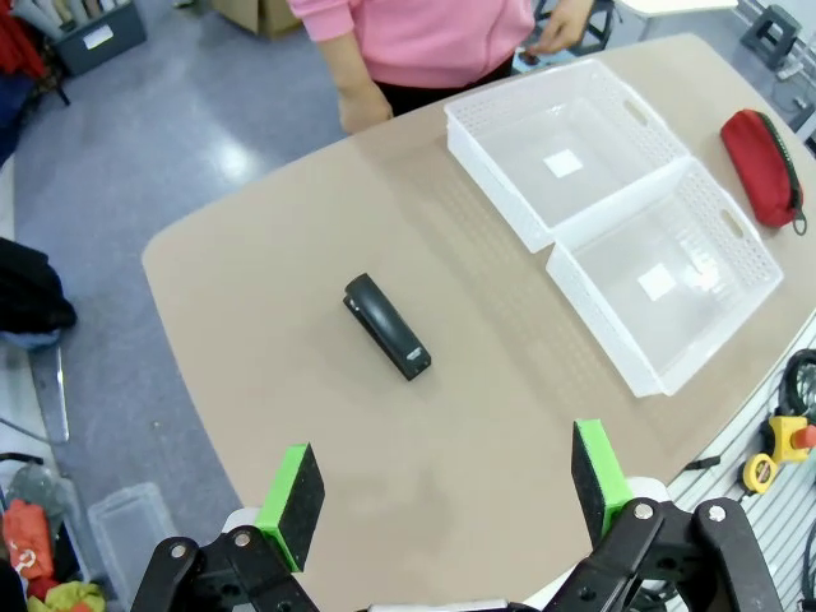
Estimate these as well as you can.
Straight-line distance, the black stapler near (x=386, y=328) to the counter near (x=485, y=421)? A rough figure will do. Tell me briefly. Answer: About 14 centimeters.
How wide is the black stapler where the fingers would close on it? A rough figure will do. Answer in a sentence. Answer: My estimate is 3 centimeters.
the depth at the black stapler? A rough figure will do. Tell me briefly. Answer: Roughly 46 centimeters from the viewpoint.
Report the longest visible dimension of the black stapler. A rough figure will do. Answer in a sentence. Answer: I'd say 12 centimeters.
